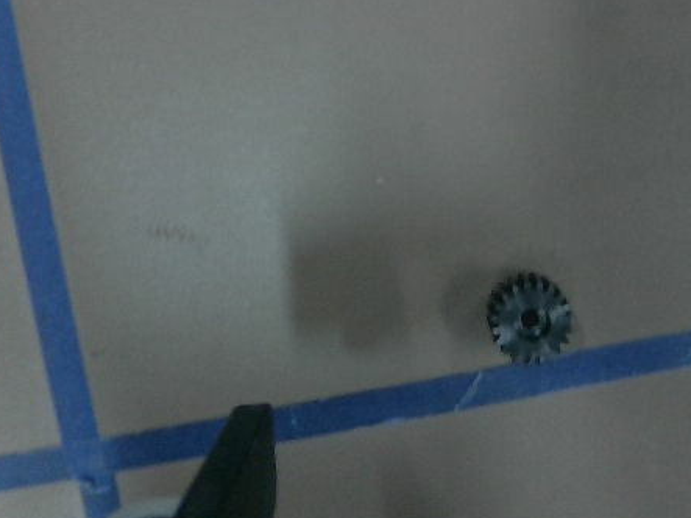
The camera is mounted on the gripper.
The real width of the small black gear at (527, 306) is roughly 0.022 metres.
